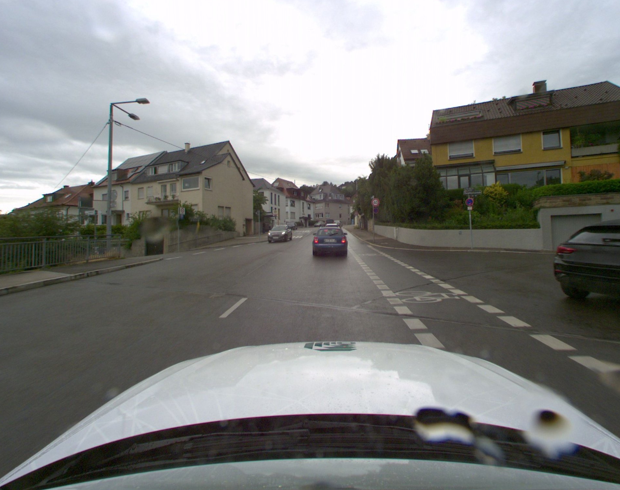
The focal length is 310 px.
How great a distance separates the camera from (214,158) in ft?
122

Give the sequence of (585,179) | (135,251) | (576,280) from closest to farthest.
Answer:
1. (576,280)
2. (585,179)
3. (135,251)

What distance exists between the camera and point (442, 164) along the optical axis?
25098mm

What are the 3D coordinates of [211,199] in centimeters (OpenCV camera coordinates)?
(-1061, -499, 3446)

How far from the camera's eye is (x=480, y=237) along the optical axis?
62.3ft

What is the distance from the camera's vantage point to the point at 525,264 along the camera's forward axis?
34.8 feet

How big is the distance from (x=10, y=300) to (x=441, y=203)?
20.6 m

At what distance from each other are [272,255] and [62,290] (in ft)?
29.4

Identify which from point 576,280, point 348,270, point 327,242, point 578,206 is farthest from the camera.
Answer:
point 578,206

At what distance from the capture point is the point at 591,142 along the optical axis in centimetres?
2083

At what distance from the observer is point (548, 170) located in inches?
971

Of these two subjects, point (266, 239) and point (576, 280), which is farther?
point (266, 239)

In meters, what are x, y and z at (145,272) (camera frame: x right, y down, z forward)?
(-5.98, 0.97, 11.94)

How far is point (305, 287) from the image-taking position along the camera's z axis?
313 inches

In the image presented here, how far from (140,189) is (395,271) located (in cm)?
3920

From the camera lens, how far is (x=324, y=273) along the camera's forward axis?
395 inches

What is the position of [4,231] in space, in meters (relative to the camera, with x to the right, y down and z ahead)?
(-13.84, -0.66, 15.03)

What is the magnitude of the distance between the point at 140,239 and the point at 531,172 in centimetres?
3609

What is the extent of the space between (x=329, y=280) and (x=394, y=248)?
12447 millimetres

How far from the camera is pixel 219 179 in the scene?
117ft

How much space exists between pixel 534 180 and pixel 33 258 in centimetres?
3434

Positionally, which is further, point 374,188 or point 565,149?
point 374,188

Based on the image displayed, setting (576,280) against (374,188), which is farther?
(374,188)
